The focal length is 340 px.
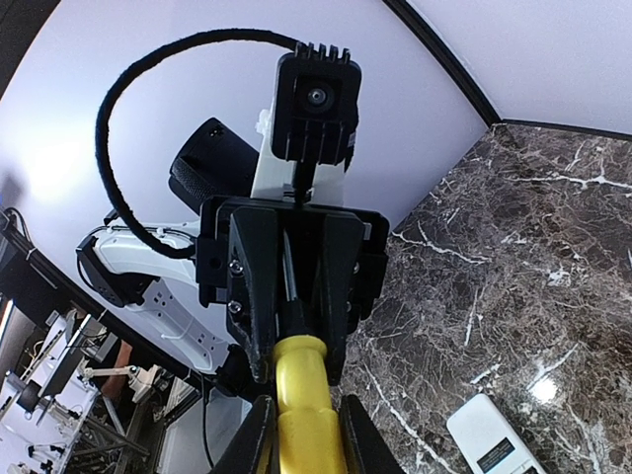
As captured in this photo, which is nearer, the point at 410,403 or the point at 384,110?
the point at 410,403

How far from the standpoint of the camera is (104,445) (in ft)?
8.553

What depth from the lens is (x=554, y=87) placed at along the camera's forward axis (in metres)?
0.434

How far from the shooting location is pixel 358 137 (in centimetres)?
69.3

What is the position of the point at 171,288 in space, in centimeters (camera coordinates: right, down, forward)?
(-31.1, 11.8, 73.4)

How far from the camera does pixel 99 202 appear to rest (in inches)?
26.52

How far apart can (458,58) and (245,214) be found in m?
0.717

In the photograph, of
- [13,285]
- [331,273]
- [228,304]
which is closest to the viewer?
[331,273]

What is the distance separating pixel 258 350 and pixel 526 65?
633 mm

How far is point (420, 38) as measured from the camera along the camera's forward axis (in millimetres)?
630

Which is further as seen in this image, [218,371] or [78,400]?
[78,400]

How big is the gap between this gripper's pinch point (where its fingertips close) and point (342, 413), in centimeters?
1.4

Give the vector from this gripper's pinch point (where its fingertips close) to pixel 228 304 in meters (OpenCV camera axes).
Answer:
(-0.039, -0.019, 0.070)

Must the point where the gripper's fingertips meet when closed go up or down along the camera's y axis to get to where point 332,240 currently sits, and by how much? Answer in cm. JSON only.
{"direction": "up", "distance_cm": 5.1}

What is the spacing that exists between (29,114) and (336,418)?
0.892 meters

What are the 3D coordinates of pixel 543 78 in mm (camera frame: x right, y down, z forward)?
(411, -276, 442)

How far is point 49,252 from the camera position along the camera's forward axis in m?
0.693

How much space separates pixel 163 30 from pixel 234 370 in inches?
27.22

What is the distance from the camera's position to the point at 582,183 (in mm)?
361

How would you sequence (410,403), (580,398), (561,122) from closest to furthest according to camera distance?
(580,398) < (410,403) < (561,122)

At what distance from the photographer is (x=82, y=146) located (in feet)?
2.052

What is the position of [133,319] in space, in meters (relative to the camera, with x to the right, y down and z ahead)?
(-0.439, 0.208, 0.770)

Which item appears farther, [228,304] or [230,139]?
[230,139]

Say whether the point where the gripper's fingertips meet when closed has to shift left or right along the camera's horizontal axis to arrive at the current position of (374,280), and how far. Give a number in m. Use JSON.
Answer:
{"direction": "right", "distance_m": 0.039}

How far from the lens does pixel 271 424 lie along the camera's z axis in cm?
8.1

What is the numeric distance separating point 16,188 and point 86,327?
0.451 m

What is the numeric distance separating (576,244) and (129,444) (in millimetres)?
3928
